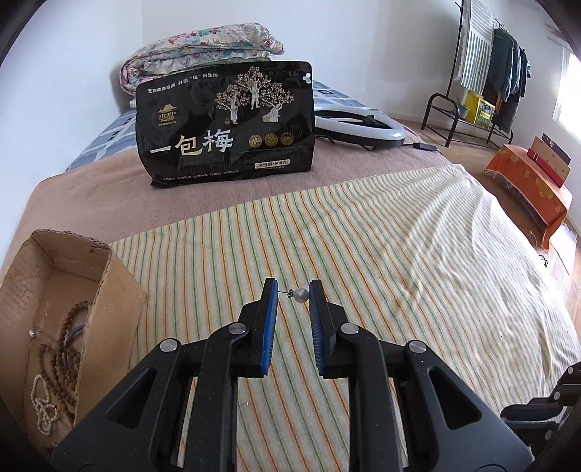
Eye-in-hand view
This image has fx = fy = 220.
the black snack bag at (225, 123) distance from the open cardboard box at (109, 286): 22.4 cm.
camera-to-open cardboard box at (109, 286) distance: 10.5 cm.
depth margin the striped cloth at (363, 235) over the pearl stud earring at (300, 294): 10.0 cm.
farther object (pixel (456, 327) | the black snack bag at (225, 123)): The black snack bag at (225, 123).
